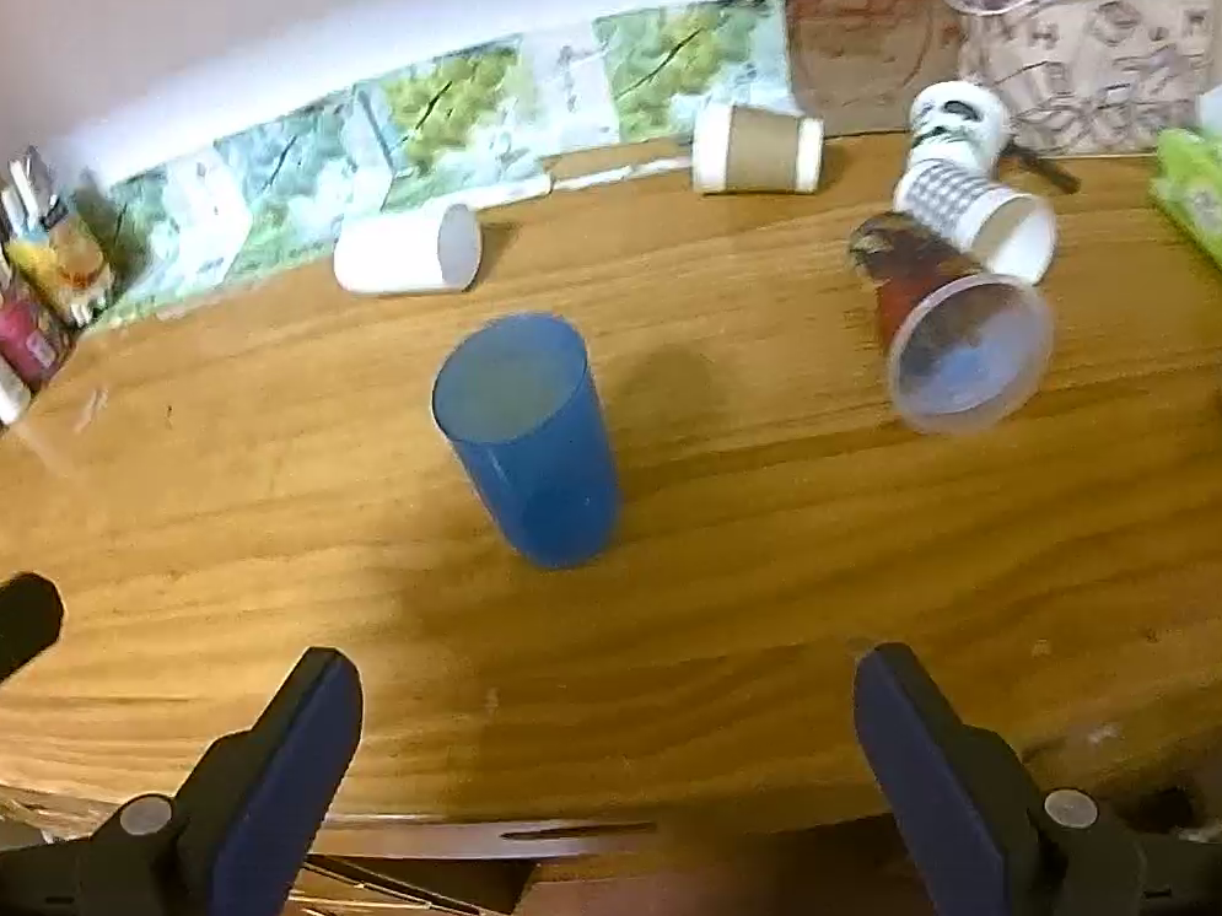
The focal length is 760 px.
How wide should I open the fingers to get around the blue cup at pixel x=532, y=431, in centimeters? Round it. about 6 cm
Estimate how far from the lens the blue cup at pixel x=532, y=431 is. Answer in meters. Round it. about 0.27 m
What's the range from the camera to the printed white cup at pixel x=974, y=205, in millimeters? about 367 mm
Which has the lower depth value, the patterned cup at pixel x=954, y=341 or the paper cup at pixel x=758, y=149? the patterned cup
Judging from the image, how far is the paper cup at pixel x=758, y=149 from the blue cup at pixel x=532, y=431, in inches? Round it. about 12 in
